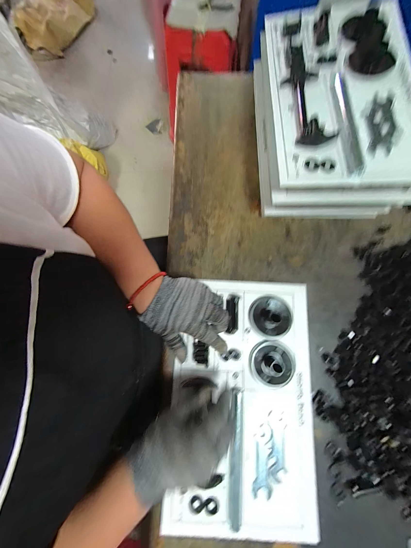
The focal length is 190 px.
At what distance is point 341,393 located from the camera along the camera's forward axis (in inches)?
11.79

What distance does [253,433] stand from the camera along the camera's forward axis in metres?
0.295

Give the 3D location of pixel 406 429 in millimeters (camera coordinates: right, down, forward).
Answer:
(273, 212, 252)

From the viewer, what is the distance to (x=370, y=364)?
28.7 centimetres

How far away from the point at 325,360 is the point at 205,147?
0.472 m

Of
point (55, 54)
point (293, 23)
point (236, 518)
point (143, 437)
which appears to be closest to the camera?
point (143, 437)

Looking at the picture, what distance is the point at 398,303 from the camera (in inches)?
12.00

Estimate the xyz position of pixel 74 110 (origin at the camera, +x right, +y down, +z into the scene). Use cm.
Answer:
(-70.8, -88.4, 100.3)

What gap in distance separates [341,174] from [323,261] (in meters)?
0.151

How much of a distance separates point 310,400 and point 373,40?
594mm

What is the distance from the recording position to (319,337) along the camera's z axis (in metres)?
0.323

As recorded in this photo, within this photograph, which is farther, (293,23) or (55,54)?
(55,54)

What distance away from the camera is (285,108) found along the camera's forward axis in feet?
0.998

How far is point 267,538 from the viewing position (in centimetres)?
26.2

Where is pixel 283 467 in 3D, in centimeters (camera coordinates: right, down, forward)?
(12.0, 29.5, 28.3)

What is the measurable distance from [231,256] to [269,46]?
1.347 ft

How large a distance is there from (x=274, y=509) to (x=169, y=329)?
1.010 ft

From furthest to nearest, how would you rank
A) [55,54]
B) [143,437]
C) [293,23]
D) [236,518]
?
[55,54] > [293,23] > [236,518] > [143,437]

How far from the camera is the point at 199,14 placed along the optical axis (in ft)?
2.787

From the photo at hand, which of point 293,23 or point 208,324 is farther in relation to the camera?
point 293,23

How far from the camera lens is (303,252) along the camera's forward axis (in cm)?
35.6

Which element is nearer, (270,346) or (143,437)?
(143,437)

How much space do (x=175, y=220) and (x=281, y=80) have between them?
29.3 centimetres
